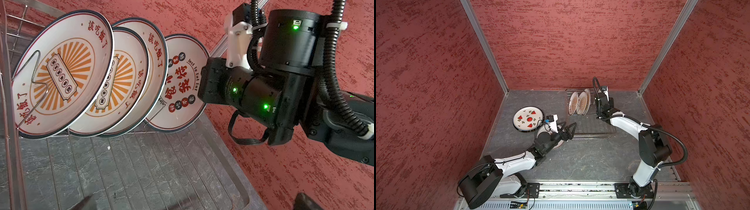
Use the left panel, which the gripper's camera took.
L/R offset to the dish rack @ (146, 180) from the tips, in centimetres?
8.6 cm left
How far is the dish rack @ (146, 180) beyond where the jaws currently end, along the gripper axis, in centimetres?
20.2 cm
